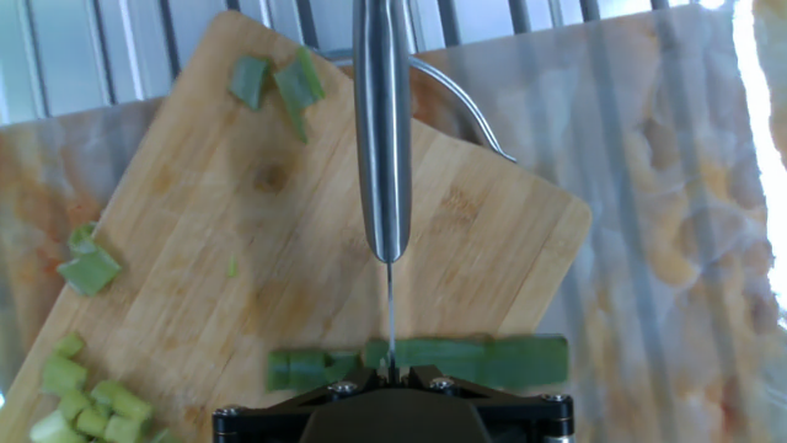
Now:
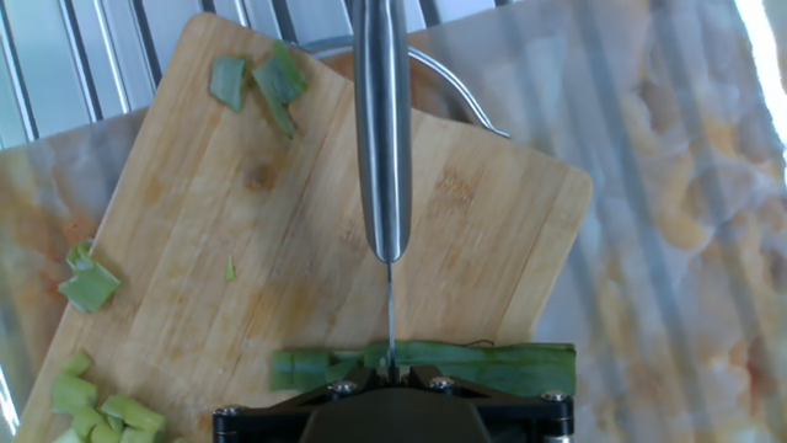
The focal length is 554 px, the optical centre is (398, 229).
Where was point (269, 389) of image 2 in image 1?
[266, 389]
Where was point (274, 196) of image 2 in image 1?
[283, 197]
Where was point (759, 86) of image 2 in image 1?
[752, 137]
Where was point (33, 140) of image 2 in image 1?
[44, 118]
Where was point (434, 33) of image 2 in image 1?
[453, 54]
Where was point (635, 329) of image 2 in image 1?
[618, 357]
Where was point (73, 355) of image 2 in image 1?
[66, 336]
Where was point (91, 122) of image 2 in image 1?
[105, 105]
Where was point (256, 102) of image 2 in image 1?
[274, 105]
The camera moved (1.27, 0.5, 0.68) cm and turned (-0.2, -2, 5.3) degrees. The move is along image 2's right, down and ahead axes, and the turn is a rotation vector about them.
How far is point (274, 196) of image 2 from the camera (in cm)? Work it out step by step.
In image 1: (283, 197)
Lens distortion: small
With the camera's turn undone = (283, 197) rotated by (0.2, 2, -5.3) degrees = (300, 205)
Parallax in x = 300 - 274 = 26 px
Pixels from centre = 300 - 398 = -98 px
Depth = (focal length * move right - pixels from centre * move ahead) / parallax = (554 * 1.27 - (-98) * 0.68) / 26 = (703.58 - (-66.64)) / 26 = 770.22 / 26 = 29.6 cm
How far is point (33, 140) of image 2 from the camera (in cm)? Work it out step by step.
In image 1: (44, 118)
Lens distortion: small
With the camera's turn undone = (44, 118) rotated by (0.2, 2, -5.3) degrees = (62, 150)
Parallax in x = 62 - 33 = 29 px
Pixels from centre = 62 - 398 = -336 px
Depth = (focal length * move right - pixels from centre * move ahead) / parallax = (554 * 1.27 - (-336) * 0.68) / 29 = (703.58 - (-228.48)) / 29 = 932.06 / 29 = 32.1 cm
